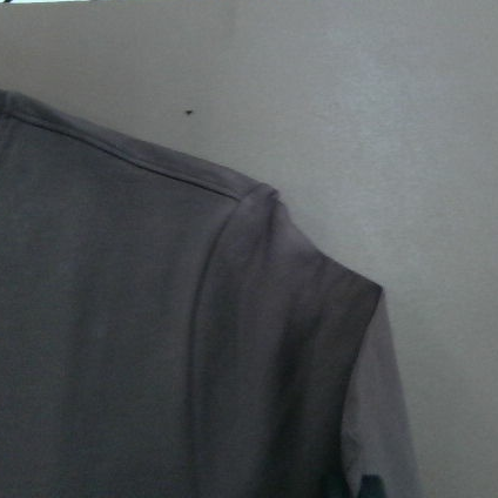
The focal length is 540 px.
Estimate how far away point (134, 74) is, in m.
0.288
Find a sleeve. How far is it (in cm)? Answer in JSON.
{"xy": [376, 436], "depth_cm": 20.7}
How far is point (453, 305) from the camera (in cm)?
24.0
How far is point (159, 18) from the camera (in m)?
0.304
